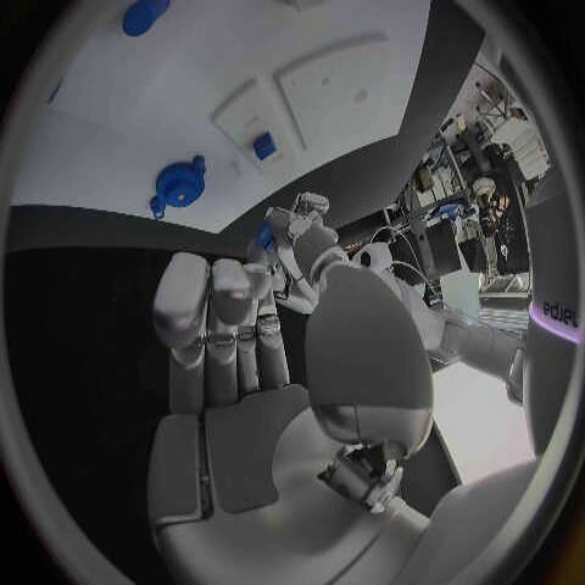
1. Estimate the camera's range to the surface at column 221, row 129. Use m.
about 0.127 metres
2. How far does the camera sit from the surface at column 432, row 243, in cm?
about 83.0 centimetres
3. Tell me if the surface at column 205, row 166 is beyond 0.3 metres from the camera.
no
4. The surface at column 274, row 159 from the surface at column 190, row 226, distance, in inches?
about 7.1 inches
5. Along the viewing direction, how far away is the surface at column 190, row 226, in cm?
about 26.3 centimetres
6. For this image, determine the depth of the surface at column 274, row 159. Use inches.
about 7.8 inches
